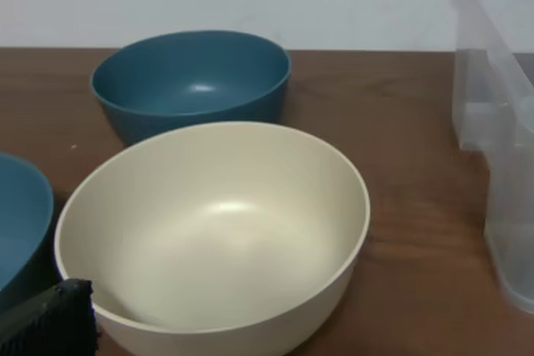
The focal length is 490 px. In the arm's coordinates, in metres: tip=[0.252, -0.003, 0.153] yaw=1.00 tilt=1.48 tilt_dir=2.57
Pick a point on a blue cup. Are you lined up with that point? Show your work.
Blue cup: pixel (201, 76)
Where the gripper would land, going straight down: below the picture
Gap right in the picture ~ -0.113 m
Gap up in the picture ~ 0.374 m
Picture right, in the arm's axes = (cos(yaw), sin(yaw)) = (cos(1.00), sin(1.00)) = (0.540, 0.841)
Picture up, in the arm's axes = (-sin(yaw), cos(yaw)) = (-0.841, 0.540)
Move = gap right * picture right + gap up * picture up = -0.113 * (0.540, 0.841) + 0.374 * (-0.841, 0.540) = (-0.376, 0.107) m
Target = tip + move = (0.252, -0.003) + (-0.376, 0.107) = (-0.124, 0.104) m
Length of the move = sqrt((-0.376)**2 + 0.107**2) = 0.391 m
Lined up (within 0.02 m)? 0.391 >= 0.02, so no
